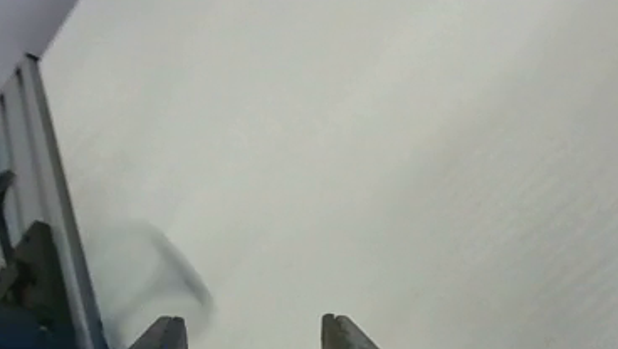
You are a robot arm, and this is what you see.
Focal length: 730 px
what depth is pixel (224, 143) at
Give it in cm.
It's roughly 36.1 centimetres from the lens.
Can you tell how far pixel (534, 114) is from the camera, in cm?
Its depth is about 24.3 centimetres.
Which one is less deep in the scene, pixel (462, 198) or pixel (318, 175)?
Pretty sure it's pixel (462, 198).
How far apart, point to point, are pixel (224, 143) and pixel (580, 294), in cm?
~20.0 centimetres
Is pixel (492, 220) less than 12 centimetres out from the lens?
no
